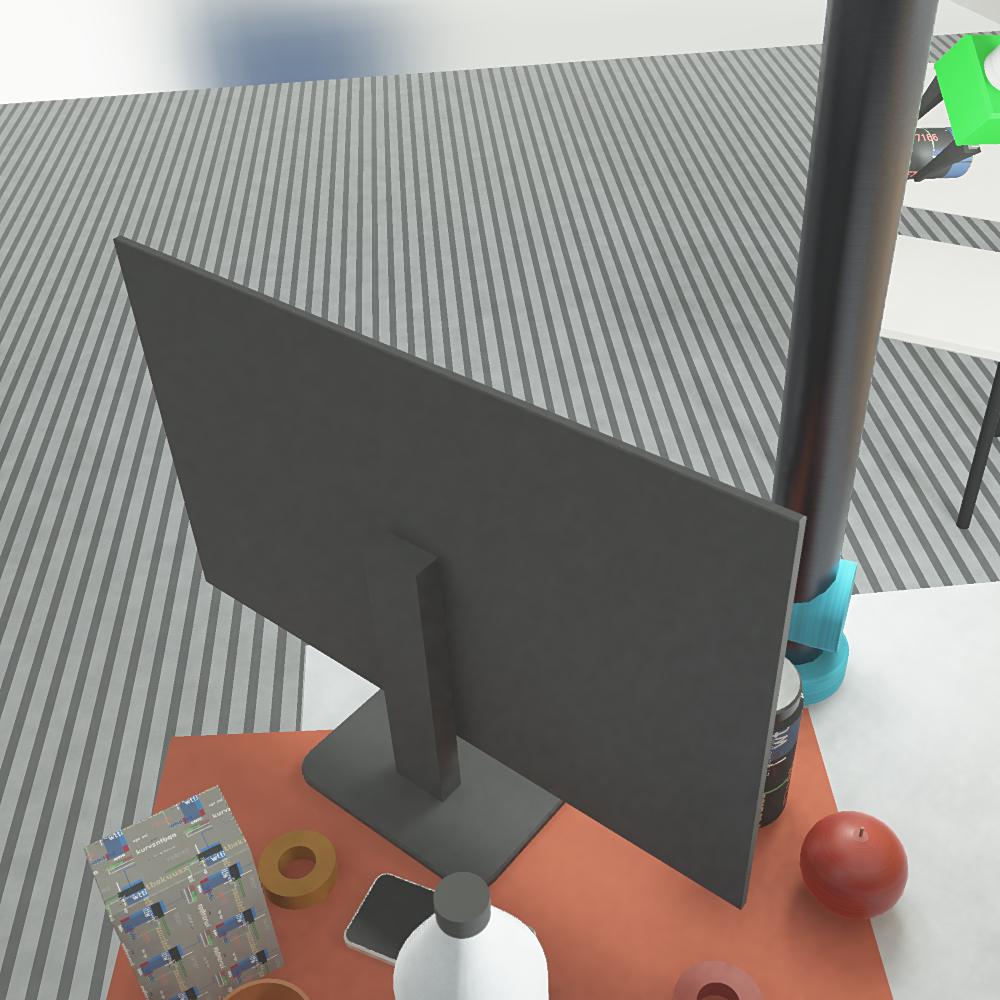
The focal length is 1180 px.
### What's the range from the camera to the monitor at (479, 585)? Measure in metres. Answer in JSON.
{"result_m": 0.867}

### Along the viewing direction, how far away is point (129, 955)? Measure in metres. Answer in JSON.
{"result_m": 0.828}

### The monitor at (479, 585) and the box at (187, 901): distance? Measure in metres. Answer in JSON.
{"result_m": 0.302}

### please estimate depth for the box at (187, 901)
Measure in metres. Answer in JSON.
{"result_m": 0.830}

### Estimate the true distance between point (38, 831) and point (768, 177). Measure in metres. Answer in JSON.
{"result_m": 3.133}

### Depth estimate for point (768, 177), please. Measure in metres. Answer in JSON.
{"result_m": 4.063}

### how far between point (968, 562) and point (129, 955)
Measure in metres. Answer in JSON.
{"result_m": 2.116}

